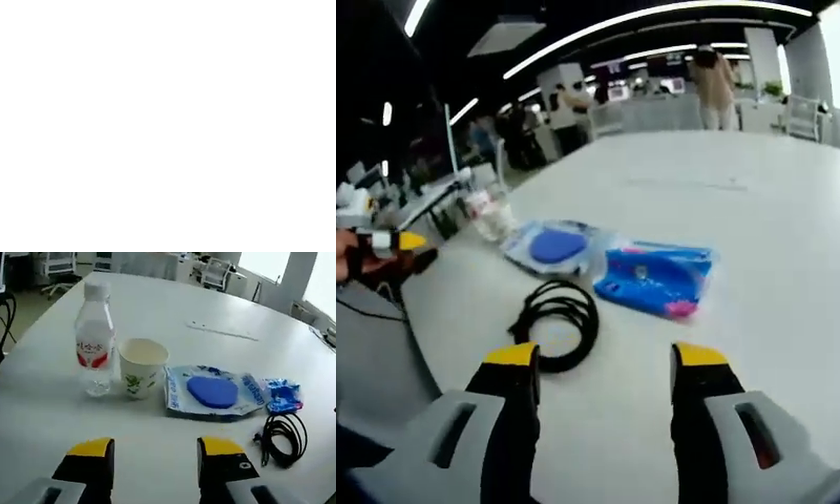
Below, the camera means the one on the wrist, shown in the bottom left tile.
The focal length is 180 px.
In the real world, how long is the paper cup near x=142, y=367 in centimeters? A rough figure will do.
roughly 9 centimetres
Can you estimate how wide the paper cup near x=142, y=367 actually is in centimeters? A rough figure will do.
roughly 6 centimetres
